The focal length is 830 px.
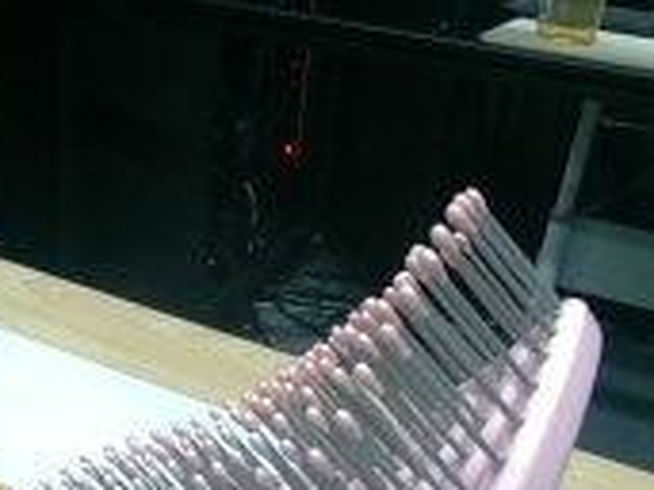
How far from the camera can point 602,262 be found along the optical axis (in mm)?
1587

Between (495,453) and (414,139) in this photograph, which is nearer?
(495,453)

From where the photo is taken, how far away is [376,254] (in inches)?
72.54

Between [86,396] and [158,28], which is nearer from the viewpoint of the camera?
[86,396]

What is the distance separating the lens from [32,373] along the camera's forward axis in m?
0.40

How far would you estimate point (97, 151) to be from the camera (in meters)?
1.46

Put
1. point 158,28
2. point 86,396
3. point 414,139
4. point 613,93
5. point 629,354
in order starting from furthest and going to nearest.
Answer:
1. point 629,354
2. point 414,139
3. point 158,28
4. point 613,93
5. point 86,396

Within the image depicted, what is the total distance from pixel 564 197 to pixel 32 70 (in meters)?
0.95

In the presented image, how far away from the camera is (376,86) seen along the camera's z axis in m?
1.81

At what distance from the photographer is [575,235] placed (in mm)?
1589

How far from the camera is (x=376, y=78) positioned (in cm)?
180.8

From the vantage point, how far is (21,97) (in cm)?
137.3

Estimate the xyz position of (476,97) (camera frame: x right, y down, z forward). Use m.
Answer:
(0.274, -0.273, 1.601)

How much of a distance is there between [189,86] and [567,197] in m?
0.70

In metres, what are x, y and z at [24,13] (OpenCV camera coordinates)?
(-0.487, -0.371, 1.321)

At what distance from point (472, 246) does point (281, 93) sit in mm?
1857

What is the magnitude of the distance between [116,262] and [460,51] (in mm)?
826

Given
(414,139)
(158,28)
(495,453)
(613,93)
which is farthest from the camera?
(414,139)

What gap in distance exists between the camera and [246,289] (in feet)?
6.05

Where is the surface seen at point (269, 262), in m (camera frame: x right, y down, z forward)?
(-0.140, 0.043, 1.960)

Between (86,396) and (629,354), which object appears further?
(629,354)

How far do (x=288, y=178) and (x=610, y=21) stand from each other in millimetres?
885

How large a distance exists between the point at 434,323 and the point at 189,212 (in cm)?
149.7
